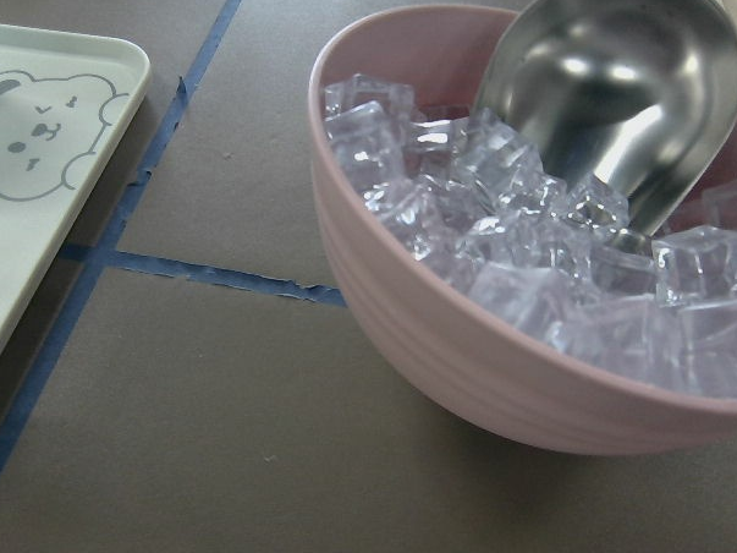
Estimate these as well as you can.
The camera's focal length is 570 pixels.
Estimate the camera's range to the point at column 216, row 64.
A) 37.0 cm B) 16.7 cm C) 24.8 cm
A

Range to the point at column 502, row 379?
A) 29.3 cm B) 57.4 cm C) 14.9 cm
C

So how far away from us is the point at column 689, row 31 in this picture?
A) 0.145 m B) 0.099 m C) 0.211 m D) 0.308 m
C

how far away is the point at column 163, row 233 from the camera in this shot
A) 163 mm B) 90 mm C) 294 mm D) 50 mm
C

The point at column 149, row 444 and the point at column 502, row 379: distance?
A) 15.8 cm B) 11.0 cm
A

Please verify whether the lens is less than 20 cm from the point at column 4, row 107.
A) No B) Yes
A

